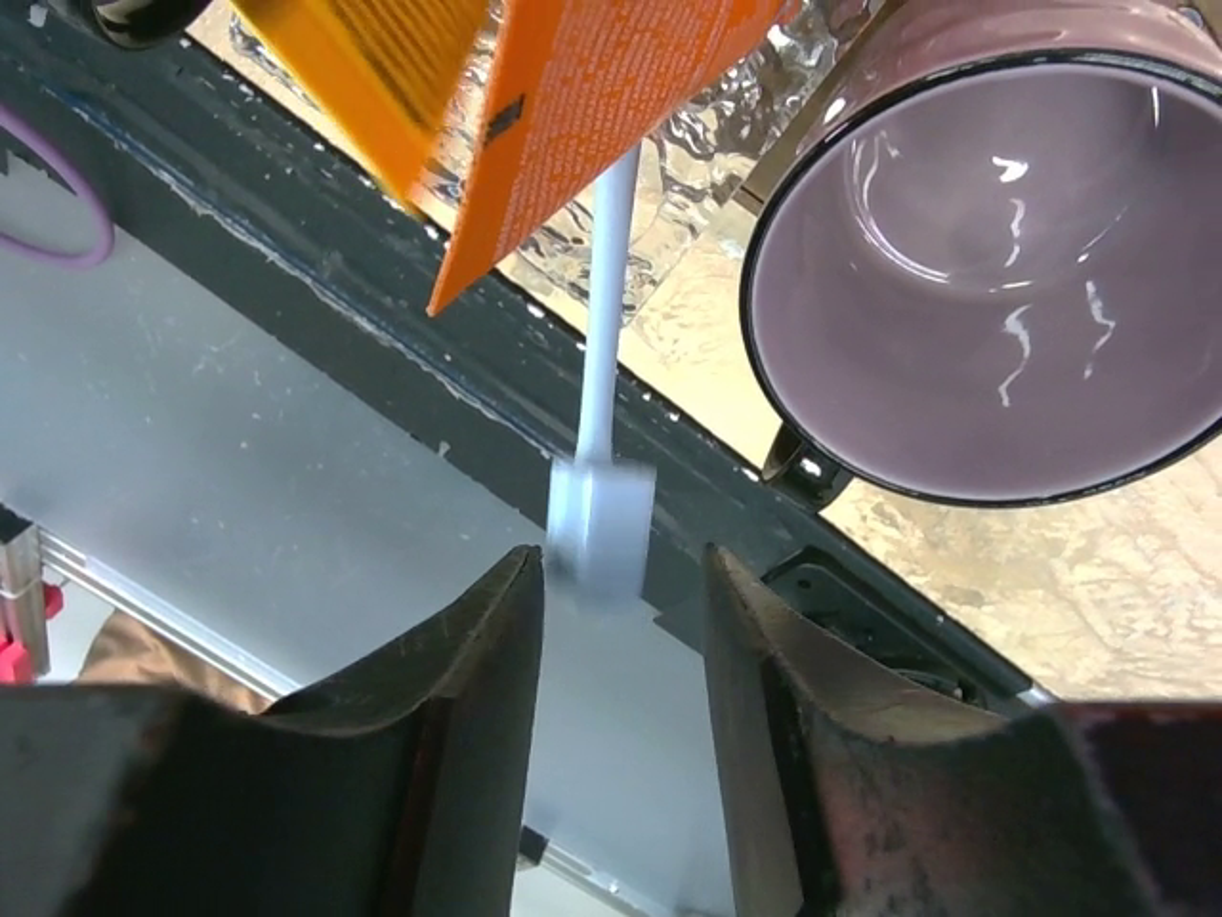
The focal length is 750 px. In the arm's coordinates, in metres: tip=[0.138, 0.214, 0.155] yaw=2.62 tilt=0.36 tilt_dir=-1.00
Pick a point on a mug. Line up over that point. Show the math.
Mug: pixel (993, 287)
Spot straight below the gripper: (619, 560)
Gap right in the picture: about 0.068 m
Gap up in the picture: about 0.016 m
Picture right, in the arm's axes = (cos(yaw), sin(yaw)) = (cos(2.62), sin(2.62)) = (-0.867, 0.498)
Picture up, in the arm's axes = (-sin(yaw), cos(yaw)) = (-0.498, -0.867)
Move = gap right * picture right + gap up * picture up = 0.068 * (-0.867, 0.498) + 0.016 * (-0.498, -0.867) = (-0.067, 0.020) m
New position = tip + move = (0.138, 0.214) + (-0.067, 0.020) = (0.071, 0.234) m
Distance to move = sqrt((-0.067)^2 + 0.020^2) = 0.070 m
Lined up before the move (within 0.02 m)? 0.070 >= 0.02, so no
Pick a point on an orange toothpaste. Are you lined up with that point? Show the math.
Orange toothpaste: pixel (592, 96)
Spot straight below the gripper: (619, 560)
Gap right in the picture: about 0.002 m
Gap up in the picture: about 0.089 m
Picture right, in the arm's axes = (cos(yaw), sin(yaw)) = (cos(2.62), sin(2.62)) = (-0.867, 0.498)
Picture up, in the arm's axes = (-sin(yaw), cos(yaw)) = (-0.498, -0.867)
Move = gap right * picture right + gap up * picture up = 0.002 * (-0.867, 0.498) + 0.089 * (-0.498, -0.867) = (-0.046, -0.076) m
New position = tip + move = (0.138, 0.214) + (-0.046, -0.076) = (0.092, 0.138) m
Distance to move = sqrt((-0.046)^2 + (-0.076)^2) = 0.089 m
Lined up (within 0.02 m)? 0.089 >= 0.02, so no
